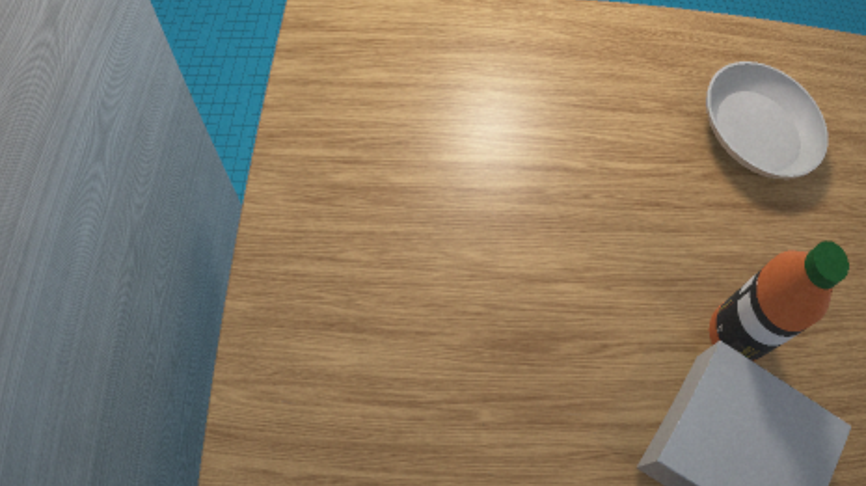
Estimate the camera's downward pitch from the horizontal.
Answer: 65°
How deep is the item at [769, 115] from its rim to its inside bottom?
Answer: 2.5 centimetres
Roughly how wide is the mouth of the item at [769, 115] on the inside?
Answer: 13.4 centimetres
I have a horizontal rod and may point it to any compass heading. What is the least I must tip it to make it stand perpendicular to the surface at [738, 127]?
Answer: 90°
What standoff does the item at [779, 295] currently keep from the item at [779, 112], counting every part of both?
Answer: 12.2 centimetres
